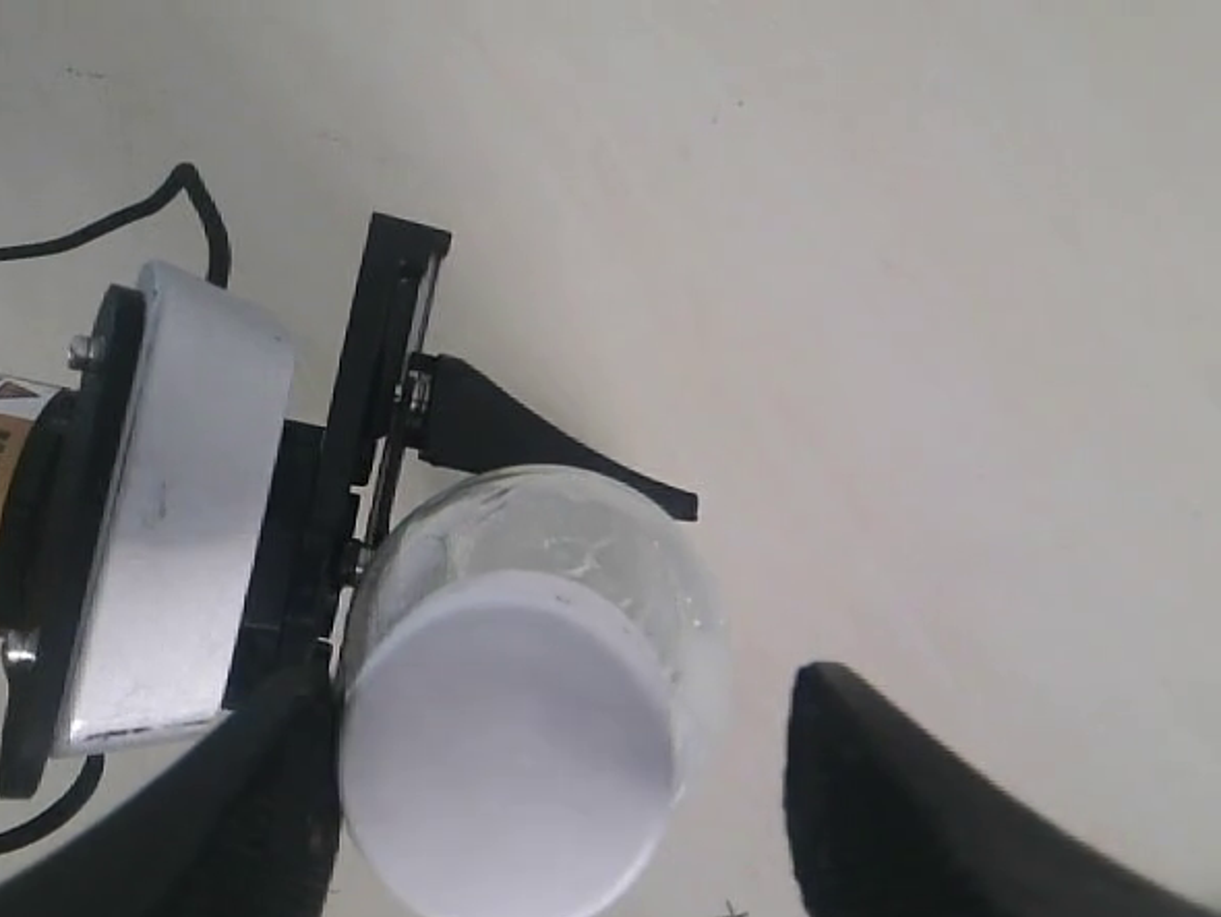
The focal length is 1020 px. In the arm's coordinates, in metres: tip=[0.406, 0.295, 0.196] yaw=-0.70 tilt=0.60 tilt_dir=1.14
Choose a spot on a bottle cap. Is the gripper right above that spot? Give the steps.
Bottle cap: pixel (508, 756)
Where the gripper would land: (569, 742)
Offset right in the picture ≈ -0.006 m
Offset up in the picture ≈ -0.001 m
Picture right, in the arm's axes = (cos(yaw), sin(yaw)) = (cos(-0.70), sin(-0.70)) = (0.765, -0.644)
Picture up, in the arm's axes = (-sin(yaw), cos(yaw)) = (0.644, 0.765)
Move = offset right × picture right + offset up × picture up = -0.006 × (0.765, -0.644) + (-0.001) × (0.644, 0.765) = (-0.005, 0.003) m
New position = tip + move = (0.406, 0.295) + (-0.005, 0.003) = (0.401, 0.298) m
Distance to move = √((-0.005)² + 0.003²) = 0.006 m
Lined up (within 0.02 m)? 0.006 < 0.02, so yes
